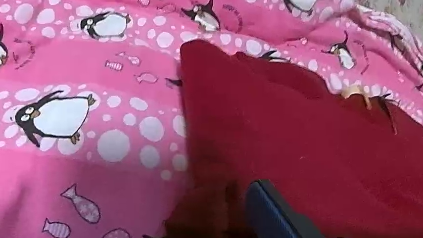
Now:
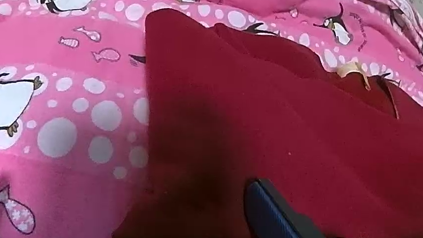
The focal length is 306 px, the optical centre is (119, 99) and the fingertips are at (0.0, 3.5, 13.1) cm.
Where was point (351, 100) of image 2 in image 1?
[355, 118]
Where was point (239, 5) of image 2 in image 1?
[256, 34]
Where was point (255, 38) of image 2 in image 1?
[269, 65]
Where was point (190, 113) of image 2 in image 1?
[224, 127]
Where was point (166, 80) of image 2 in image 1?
[201, 101]
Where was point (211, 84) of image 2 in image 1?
[240, 104]
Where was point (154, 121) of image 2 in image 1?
[190, 134]
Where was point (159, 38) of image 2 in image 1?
[194, 66]
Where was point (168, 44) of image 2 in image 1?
[203, 71]
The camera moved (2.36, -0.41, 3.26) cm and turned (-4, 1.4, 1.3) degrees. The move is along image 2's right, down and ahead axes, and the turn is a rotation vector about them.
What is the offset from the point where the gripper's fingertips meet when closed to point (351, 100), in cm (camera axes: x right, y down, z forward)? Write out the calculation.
Same point in image 1: (355, 118)
Lens distortion: too large to triangulate
Depth ~ 16.5 cm
Right of the camera ~ 15.9 cm
Down from the camera ~ 0.1 cm
Offset = (right, down, depth) - fingertips = (15.9, 0.1, 16.5) - (0.0, 3.5, 13.1) = (15.9, -3.4, 3.4) cm
If I closed now, would that point be between the fingertips? no
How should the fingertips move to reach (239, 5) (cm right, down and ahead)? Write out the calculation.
Same point in image 1: (256, 34)
Lens distortion: too large to triangulate
Depth ~ 29.0 cm
Right of the camera ~ 12.5 cm
Down from the camera ~ -9.7 cm
Offset = (right, down, depth) - fingertips = (12.5, -9.7, 29.0) - (0.0, 3.5, 13.1) = (12.5, -13.2, 15.9) cm
If I closed now, would that point be between the fingertips? no
